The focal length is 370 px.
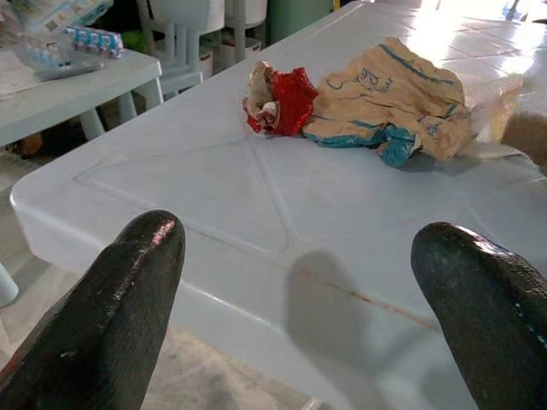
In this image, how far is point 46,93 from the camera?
0.94m

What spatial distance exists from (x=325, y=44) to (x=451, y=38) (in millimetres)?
211

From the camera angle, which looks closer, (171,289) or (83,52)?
(171,289)

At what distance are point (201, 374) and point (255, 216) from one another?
786 mm

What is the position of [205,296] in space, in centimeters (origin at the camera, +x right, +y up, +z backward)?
(-3.0, -4.1, -16.5)

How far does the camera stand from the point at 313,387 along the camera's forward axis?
15.1 cm

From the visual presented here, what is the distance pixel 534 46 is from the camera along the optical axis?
52.7cm

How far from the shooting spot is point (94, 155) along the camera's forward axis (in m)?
0.25

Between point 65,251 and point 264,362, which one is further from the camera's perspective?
point 65,251

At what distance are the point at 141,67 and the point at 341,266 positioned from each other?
43.37 inches

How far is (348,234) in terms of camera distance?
0.647 feet

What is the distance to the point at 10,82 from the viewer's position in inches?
38.44

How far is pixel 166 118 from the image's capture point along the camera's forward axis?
0.956 feet

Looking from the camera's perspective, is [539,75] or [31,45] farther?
[31,45]

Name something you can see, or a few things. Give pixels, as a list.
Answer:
- red mesh scrap (280, 101)

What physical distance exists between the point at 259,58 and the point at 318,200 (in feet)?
0.85

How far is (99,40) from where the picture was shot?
1.11 meters

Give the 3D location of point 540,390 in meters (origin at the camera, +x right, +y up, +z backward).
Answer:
(0.045, -0.031, -0.062)
